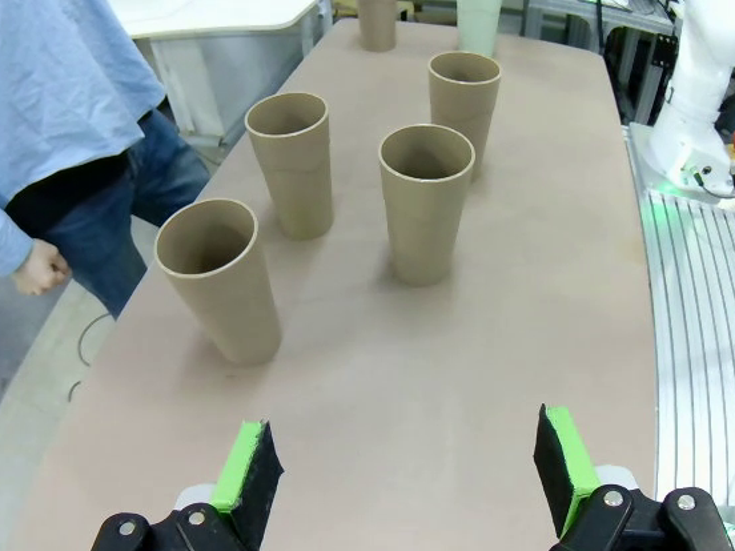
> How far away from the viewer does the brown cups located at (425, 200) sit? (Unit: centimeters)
41.7cm.
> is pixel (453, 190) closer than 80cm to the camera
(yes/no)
Yes.
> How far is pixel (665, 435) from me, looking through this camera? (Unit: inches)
20.9in.
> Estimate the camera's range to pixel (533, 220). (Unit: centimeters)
58.8cm.
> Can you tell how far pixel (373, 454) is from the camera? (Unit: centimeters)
41.4cm.
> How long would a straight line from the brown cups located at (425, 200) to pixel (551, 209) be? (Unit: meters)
0.266m.
